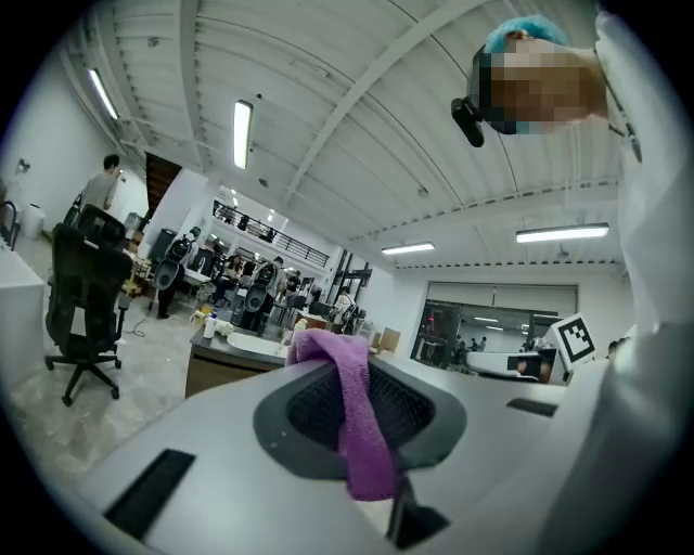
<question>How far from the camera would you say the surface at (376, 258) is, in centimetres?</question>
<answer>~471 cm</answer>
<question>How far into the scene is the surface at (201, 334), counting from the camera, in centimetres?</question>
<answer>~70 cm</answer>
<question>In terms of distance from the camera, does the surface at (396, 268) exceed the surface at (457, 334)? True or false?</question>
<answer>True</answer>
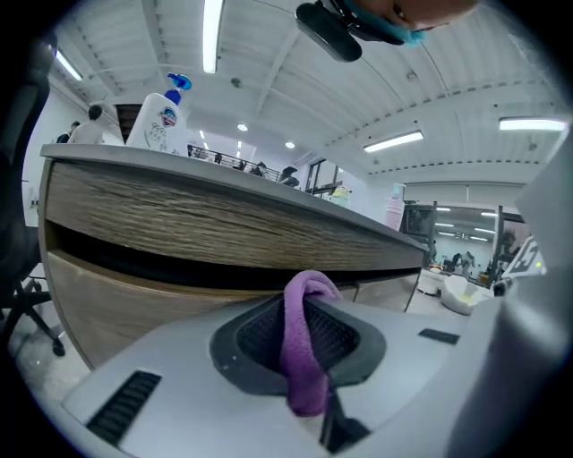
<question>How far from the camera would you say the surface at (282, 196) is, in centimetres?</question>
<answer>~10 cm</answer>
<question>How far into the scene is the surface at (164, 226), counting from the camera, in centimetres?</question>
<answer>~7 cm</answer>
<question>In terms of distance from the camera, does the surface at (183, 165) exceed the surface at (375, 204)? True or false?</question>
<answer>False</answer>
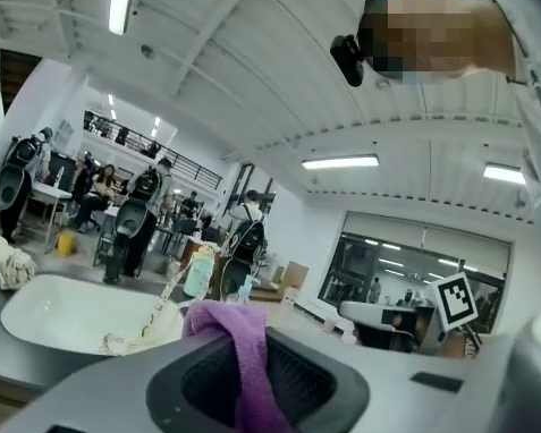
<question>How far from the camera would you say the surface at (397, 210) is, in centimetres?</question>
<answer>~324 cm</answer>
<question>How far into the scene is the surface at (370, 254), counting from the camera, in centimetres?</question>
<answer>~347 cm</answer>
<question>In terms of distance from the camera, does the surface at (273, 291) exceed the surface at (371, 108)? True or false?</question>
<answer>True</answer>
